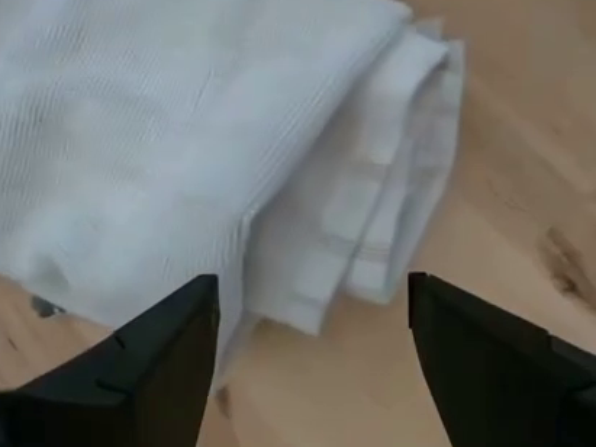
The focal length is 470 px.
For the tool tip to get to the towel at <148, 145>, move it 2.3in left, 0.8in up and 3.0in forward.
